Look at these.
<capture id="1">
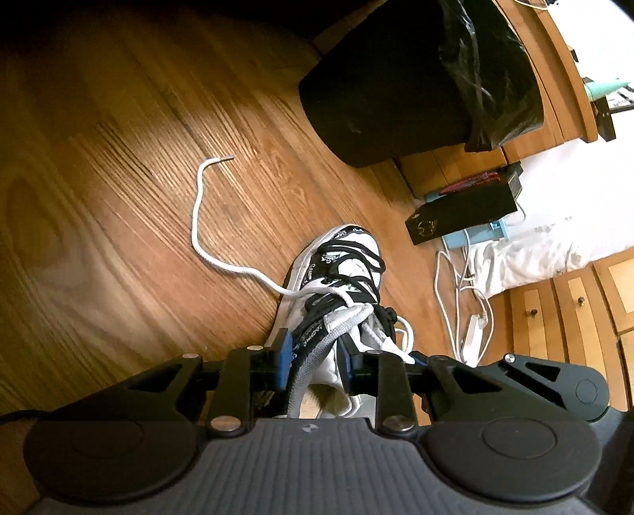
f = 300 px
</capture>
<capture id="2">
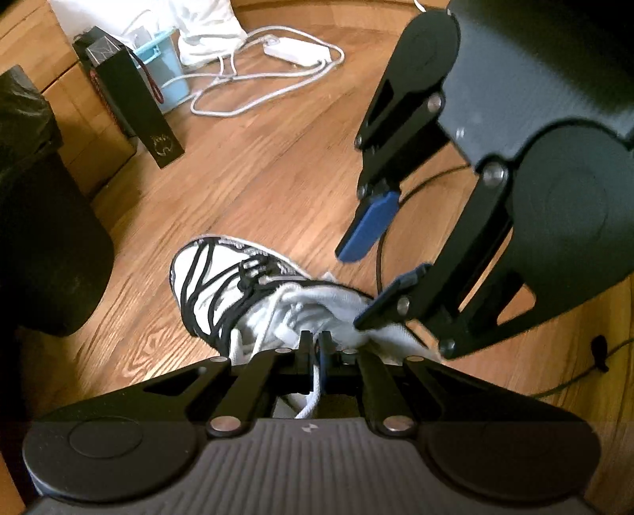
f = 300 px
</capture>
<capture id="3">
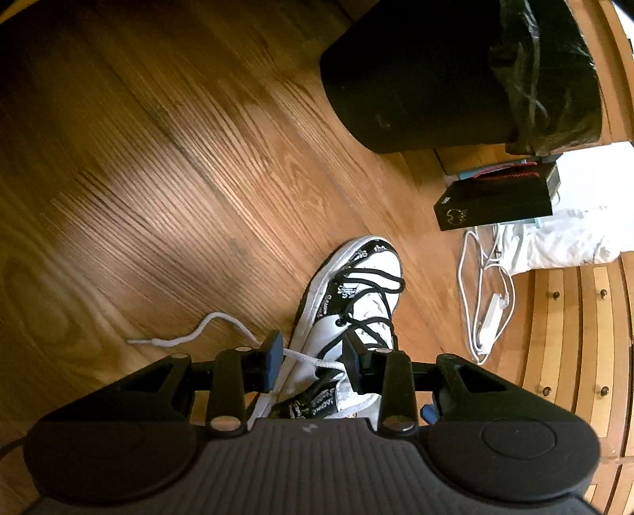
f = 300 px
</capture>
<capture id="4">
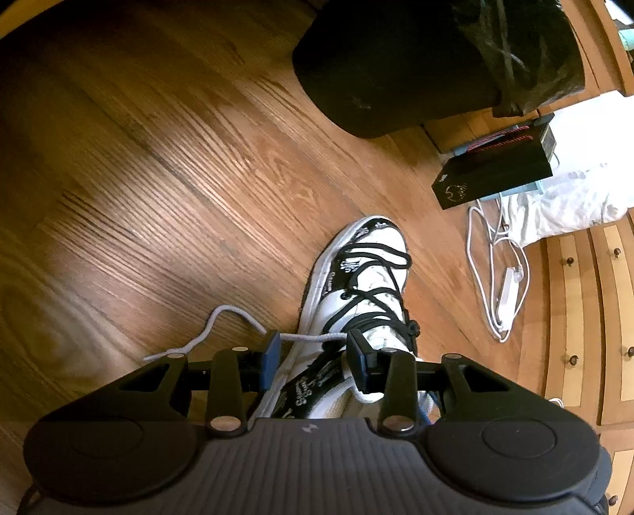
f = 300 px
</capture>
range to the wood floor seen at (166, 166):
20.9 cm
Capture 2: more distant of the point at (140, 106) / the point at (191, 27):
the point at (191, 27)
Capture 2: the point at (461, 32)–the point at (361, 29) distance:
84.9 cm
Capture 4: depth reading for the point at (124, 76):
18.5 cm
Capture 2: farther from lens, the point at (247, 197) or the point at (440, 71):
the point at (247, 197)
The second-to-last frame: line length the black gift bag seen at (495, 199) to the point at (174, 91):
47.7 cm
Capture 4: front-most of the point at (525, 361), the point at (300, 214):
the point at (300, 214)
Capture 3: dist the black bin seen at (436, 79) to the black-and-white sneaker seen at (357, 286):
21.8 cm
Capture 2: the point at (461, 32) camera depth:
7.0 cm
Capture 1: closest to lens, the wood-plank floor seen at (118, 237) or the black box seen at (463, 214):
the wood-plank floor
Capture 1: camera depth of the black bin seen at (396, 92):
31.4 cm
